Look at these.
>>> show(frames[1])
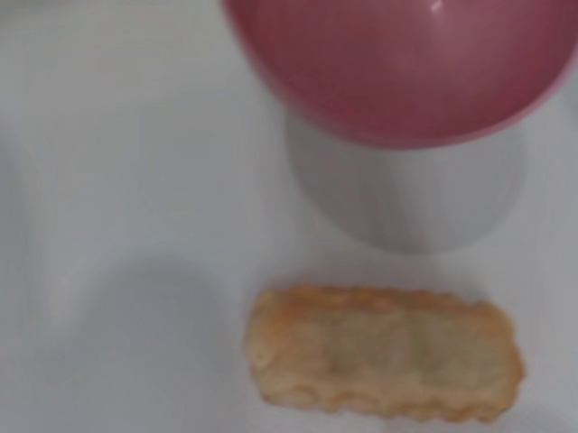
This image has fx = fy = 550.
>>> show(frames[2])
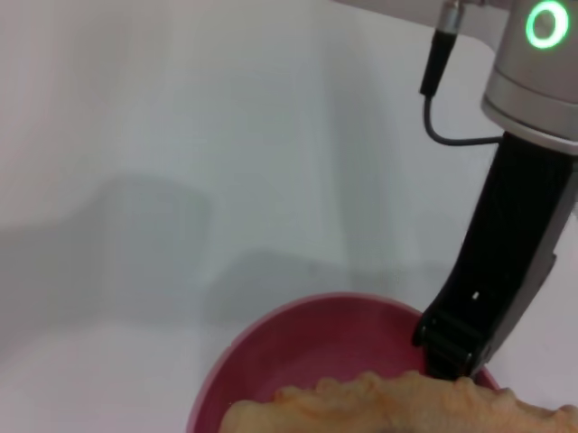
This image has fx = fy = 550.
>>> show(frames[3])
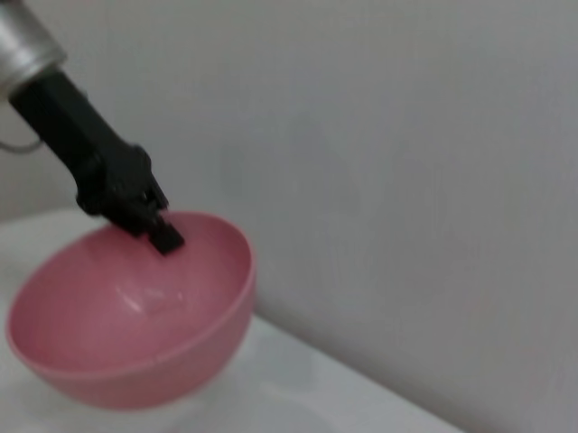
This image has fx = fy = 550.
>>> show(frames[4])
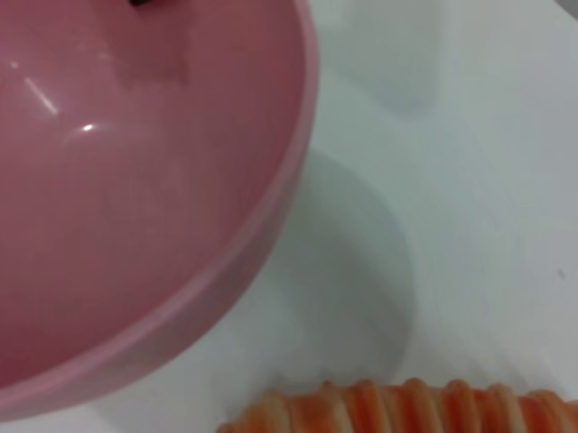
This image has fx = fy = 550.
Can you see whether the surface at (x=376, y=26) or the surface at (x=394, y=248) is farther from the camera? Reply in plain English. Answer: Of the surface at (x=376, y=26) and the surface at (x=394, y=248), the one sitting further away is the surface at (x=376, y=26).
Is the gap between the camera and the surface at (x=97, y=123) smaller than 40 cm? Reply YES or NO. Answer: YES
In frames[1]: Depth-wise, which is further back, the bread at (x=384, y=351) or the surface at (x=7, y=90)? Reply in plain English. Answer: Between the surface at (x=7, y=90) and the bread at (x=384, y=351), the one that lies farther from the camera is the surface at (x=7, y=90).
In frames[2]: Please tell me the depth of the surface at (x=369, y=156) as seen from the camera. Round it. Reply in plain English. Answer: The distance between the lens and the surface at (x=369, y=156) is 51 cm.
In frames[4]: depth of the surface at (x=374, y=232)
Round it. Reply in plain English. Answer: The surface at (x=374, y=232) lies at roughly 25 cm from the camera.
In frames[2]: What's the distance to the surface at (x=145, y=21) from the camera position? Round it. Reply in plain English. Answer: Seen from the camera, the surface at (x=145, y=21) lies at a depth of 51 cm.
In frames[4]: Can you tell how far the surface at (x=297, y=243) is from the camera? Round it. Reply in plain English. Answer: The z-distance from the camera to the surface at (x=297, y=243) is 25 cm.
